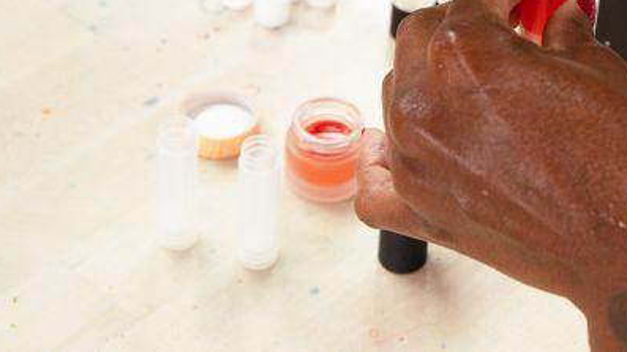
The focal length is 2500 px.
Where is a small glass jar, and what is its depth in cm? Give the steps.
Pixel: (324, 150)
Edges: (319, 201), (329, 98)
Apparent size = √((329 − 319)² + (201 − 98)²) = 103 px
True size ≈ 3.6 cm
Depth = focal length × true size ÷ apparent size = 2500 × 3.6 ÷ 103 = 87.4 cm
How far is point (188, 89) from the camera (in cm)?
89.6
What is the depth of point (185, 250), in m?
0.840
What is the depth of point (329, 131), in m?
0.875
